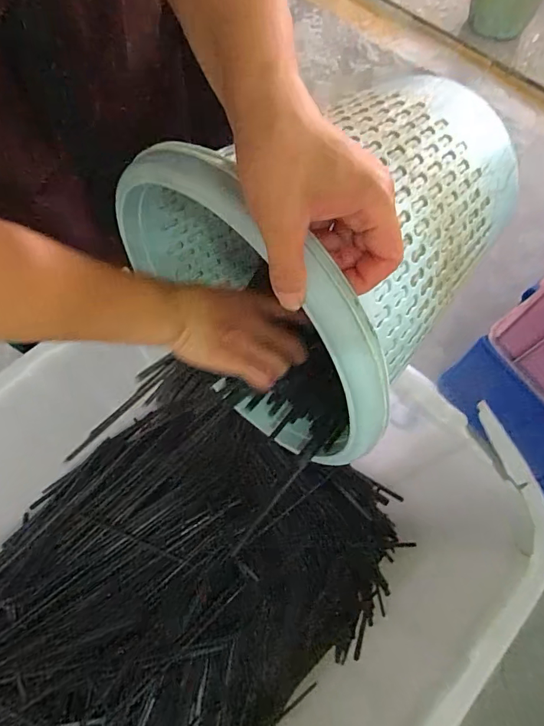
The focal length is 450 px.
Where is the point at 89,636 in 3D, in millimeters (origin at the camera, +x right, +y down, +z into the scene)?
(-253, 378, 617)

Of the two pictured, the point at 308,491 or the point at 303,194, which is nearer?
the point at 303,194

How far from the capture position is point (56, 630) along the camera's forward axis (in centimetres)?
61.9

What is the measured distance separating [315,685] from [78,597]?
35.7 cm

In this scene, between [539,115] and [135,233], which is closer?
[135,233]

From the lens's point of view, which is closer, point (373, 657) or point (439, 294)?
point (439, 294)

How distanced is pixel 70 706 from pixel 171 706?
5.23 inches

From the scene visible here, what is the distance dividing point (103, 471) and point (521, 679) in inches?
31.76

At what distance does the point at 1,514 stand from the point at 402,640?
574 mm

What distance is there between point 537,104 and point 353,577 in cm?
144.8

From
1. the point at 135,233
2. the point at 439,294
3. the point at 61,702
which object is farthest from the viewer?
the point at 61,702

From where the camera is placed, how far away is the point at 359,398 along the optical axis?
279 mm

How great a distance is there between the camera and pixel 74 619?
0.63m

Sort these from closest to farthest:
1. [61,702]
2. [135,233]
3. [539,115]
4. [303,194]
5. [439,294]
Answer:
1. [303,194]
2. [439,294]
3. [135,233]
4. [61,702]
5. [539,115]

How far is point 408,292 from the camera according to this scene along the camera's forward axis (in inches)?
12.31

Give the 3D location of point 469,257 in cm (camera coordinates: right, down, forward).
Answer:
(16.4, -8.7, 37.0)

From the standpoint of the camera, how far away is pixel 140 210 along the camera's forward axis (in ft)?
1.22

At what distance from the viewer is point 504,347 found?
71.1cm

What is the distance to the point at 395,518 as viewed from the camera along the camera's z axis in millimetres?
662

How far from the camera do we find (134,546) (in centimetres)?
66.5

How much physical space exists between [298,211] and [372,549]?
0.58 m

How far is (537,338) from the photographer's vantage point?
650 millimetres

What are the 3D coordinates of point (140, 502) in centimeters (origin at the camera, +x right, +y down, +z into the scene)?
(-20.2, 21.4, 68.5)
